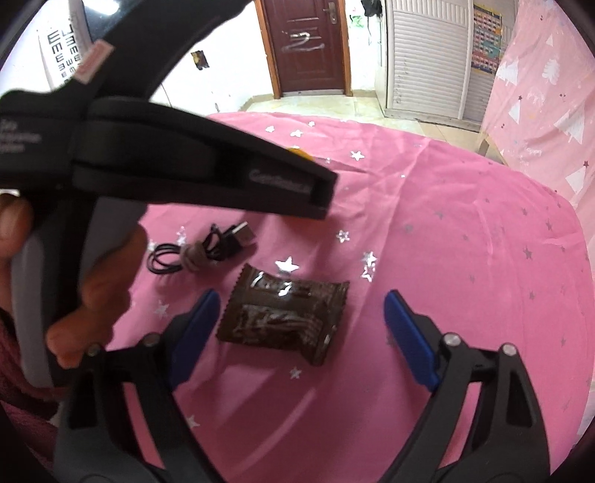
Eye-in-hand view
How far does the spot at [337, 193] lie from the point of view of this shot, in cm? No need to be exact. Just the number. 17
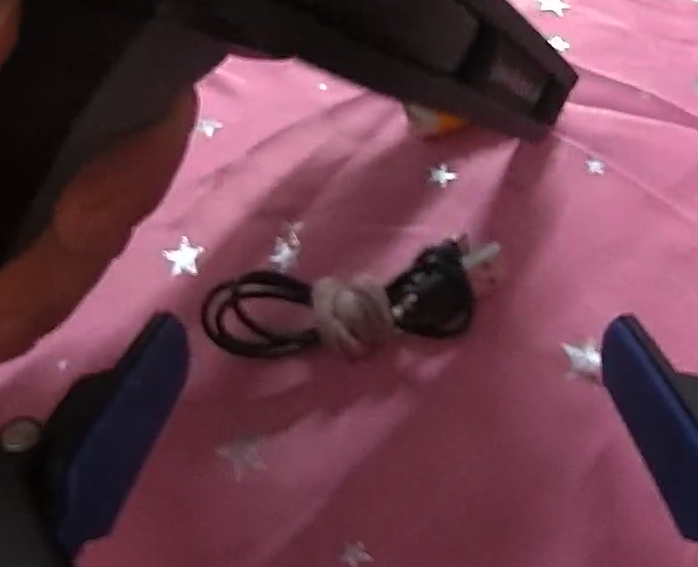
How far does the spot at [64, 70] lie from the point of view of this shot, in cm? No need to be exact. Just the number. 6
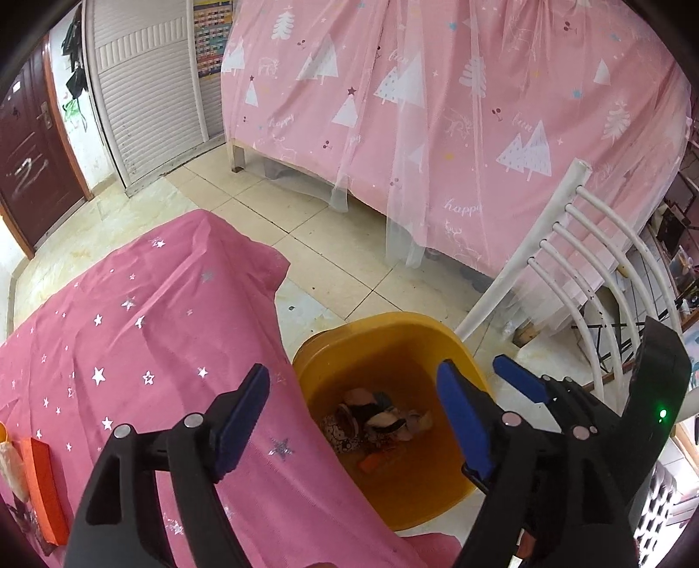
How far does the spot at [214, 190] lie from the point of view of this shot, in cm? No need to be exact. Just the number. 142
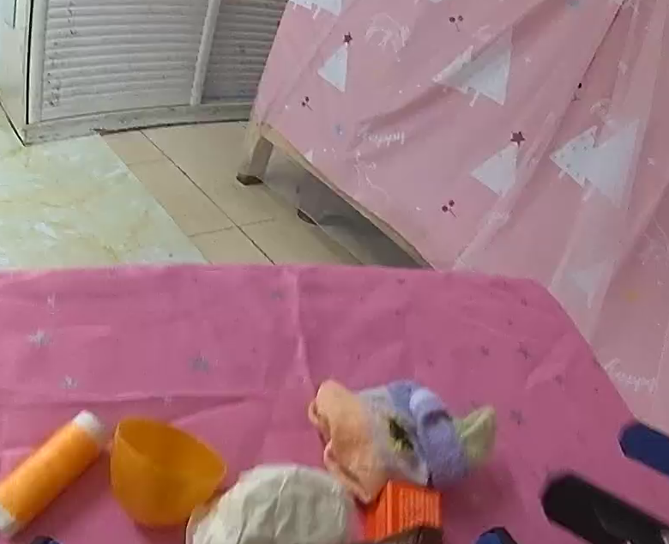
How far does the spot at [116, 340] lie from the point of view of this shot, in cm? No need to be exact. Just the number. 23
